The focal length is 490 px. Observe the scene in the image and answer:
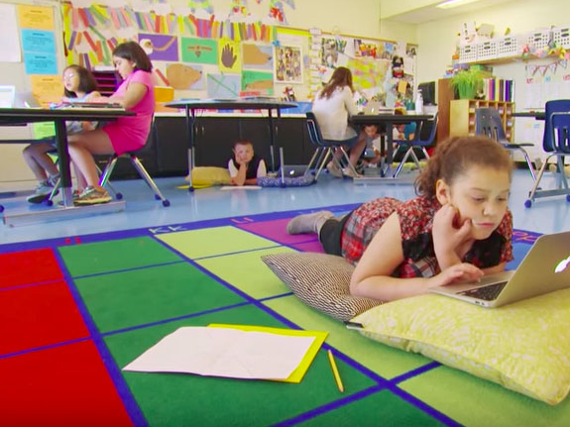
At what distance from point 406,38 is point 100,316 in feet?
21.9

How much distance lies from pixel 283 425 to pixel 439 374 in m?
0.33

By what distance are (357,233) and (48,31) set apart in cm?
402

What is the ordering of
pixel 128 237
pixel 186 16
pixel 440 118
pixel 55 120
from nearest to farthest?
pixel 128 237 → pixel 55 120 → pixel 186 16 → pixel 440 118

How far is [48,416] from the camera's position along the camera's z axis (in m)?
0.85

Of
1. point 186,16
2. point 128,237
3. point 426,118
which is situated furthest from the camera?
point 186,16

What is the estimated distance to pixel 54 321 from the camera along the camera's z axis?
1.28m

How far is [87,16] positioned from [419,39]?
444cm

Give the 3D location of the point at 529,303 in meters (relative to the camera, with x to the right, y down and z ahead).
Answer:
(0.50, 0.19, 0.99)

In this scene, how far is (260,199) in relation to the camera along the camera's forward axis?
352cm

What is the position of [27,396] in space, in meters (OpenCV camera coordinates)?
(-0.47, 0.33, 0.92)

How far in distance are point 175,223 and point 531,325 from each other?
204 cm

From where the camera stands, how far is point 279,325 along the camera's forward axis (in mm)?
1223

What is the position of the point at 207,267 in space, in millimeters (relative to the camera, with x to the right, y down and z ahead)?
(-273, 193, 1757)

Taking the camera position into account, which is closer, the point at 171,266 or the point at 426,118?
the point at 171,266

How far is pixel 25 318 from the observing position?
131 cm

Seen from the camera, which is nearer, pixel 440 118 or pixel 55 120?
pixel 55 120

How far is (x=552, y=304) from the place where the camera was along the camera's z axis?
100 cm

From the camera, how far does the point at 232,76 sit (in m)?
5.66

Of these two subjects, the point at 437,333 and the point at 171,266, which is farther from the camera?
the point at 171,266

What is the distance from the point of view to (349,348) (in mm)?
1075

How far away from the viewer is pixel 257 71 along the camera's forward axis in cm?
579

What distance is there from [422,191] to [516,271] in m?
0.38
